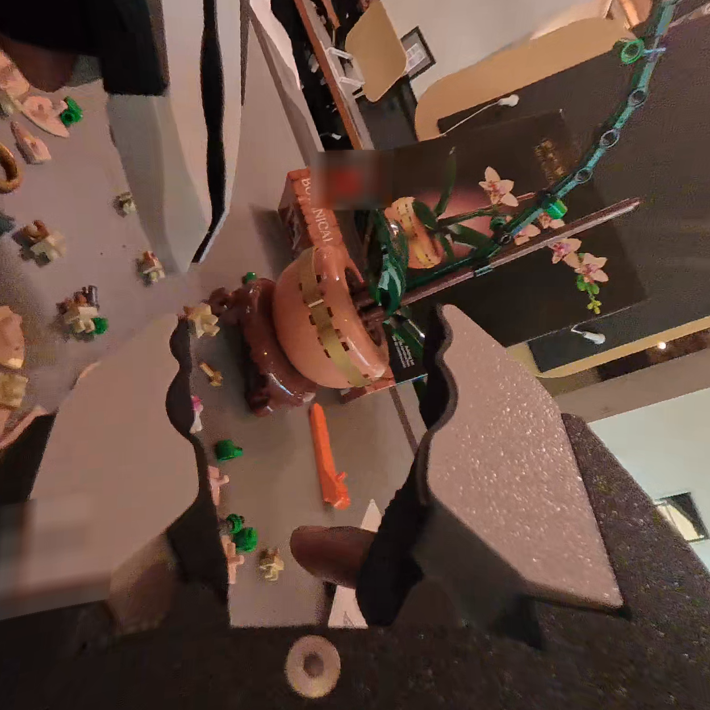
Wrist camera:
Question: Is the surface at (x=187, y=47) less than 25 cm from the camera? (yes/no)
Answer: Yes.

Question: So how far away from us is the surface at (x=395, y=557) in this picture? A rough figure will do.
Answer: 10 cm or so.

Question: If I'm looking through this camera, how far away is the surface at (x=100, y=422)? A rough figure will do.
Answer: Somewhere near 8 cm.

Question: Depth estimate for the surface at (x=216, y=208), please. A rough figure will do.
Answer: I'd estimate 15 cm.

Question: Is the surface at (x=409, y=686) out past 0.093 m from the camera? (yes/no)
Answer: No.

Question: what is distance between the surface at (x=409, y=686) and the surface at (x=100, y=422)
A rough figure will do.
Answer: ~7 cm

